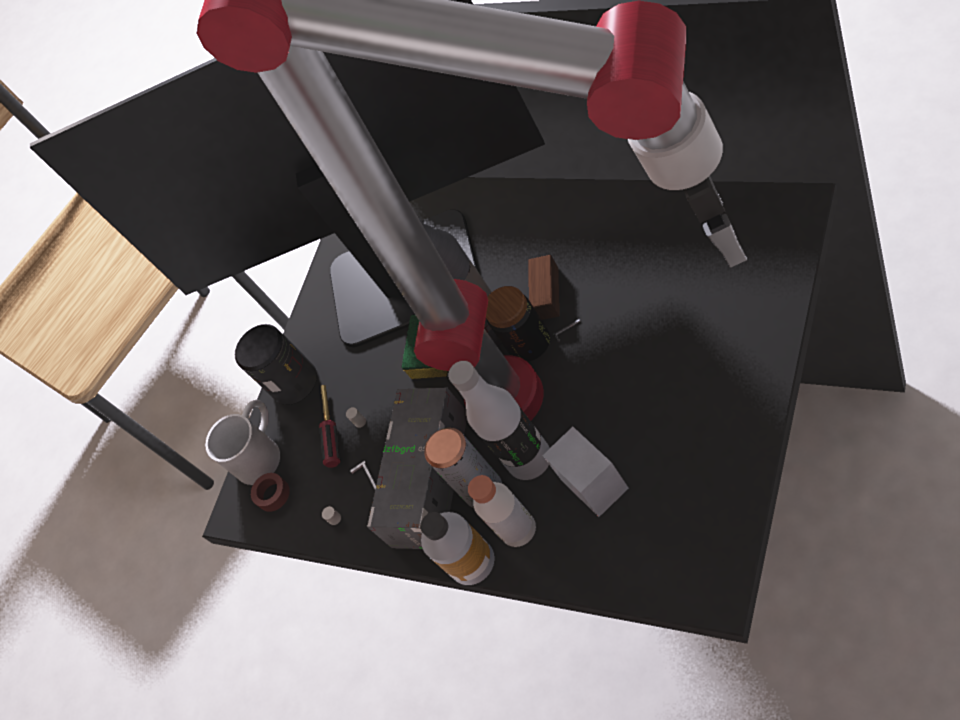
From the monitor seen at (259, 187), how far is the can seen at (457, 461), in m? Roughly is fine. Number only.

0.4

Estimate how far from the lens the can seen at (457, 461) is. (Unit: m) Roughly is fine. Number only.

1.5

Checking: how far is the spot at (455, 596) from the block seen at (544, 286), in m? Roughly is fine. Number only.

0.9

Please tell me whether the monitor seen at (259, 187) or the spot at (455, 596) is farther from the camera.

spot at (455, 596)

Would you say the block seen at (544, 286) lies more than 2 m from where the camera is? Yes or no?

No

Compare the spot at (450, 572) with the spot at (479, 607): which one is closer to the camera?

spot at (450, 572)

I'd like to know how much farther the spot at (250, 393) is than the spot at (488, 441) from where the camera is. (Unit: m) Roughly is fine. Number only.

1.4

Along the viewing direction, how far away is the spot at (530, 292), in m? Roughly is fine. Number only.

1.7

